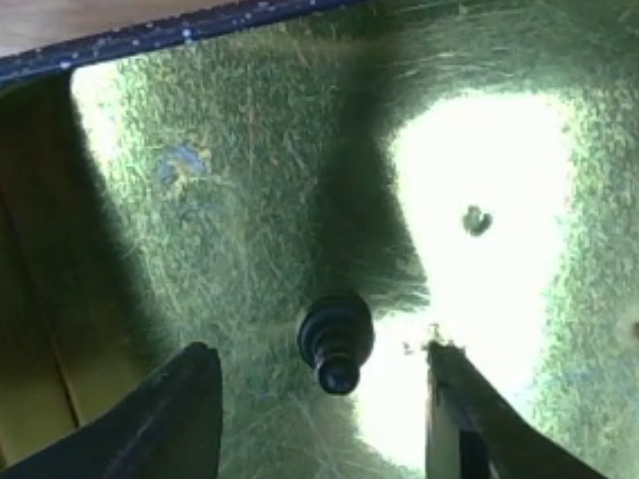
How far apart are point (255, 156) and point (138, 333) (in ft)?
0.145

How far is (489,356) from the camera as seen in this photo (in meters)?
0.203

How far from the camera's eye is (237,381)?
8.02 inches

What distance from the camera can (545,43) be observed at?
18.5 cm

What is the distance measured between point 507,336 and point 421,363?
0.019 m

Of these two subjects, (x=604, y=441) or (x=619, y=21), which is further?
(x=604, y=441)

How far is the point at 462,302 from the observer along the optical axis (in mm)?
200

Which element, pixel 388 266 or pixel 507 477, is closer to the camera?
pixel 507 477

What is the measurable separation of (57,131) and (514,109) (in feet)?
0.290

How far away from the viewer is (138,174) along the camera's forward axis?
0.191 meters

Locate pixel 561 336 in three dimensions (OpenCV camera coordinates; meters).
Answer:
(0.051, 0.020, 0.202)

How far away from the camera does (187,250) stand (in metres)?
0.196

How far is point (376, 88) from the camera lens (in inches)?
7.37

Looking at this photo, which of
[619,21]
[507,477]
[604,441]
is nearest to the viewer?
[507,477]

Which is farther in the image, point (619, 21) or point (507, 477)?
point (619, 21)

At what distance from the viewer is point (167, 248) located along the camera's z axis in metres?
0.195

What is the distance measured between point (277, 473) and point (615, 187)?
93 millimetres

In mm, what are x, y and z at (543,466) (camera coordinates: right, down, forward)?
(22, 22, 95)

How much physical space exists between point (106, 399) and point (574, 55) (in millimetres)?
118

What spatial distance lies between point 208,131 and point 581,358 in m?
0.091

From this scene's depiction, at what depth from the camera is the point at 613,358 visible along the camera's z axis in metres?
0.204

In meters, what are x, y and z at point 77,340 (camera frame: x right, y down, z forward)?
(-0.049, 0.021, 0.199)

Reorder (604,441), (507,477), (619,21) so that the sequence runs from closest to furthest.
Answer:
1. (507,477)
2. (619,21)
3. (604,441)
